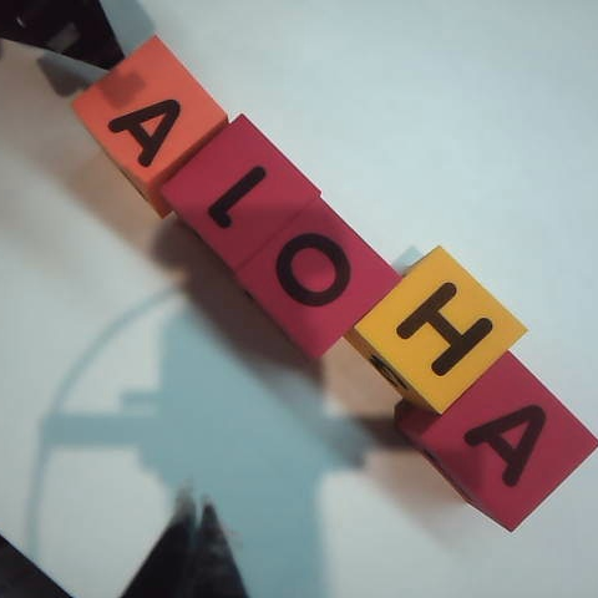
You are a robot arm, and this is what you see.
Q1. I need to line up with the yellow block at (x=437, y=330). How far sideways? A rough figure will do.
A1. 83 mm right

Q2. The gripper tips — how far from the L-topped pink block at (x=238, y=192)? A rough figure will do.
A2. Around 168 mm

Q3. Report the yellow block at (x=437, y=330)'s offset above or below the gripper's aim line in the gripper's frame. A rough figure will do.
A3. 51 mm down

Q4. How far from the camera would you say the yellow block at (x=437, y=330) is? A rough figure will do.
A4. Around 232 mm

